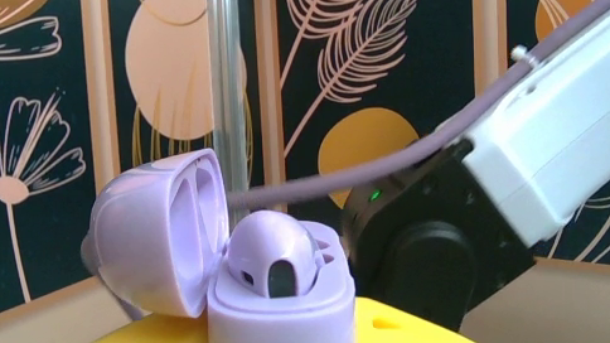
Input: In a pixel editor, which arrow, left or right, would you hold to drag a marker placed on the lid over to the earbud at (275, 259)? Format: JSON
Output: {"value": "right"}
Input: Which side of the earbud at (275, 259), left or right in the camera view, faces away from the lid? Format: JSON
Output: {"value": "right"}
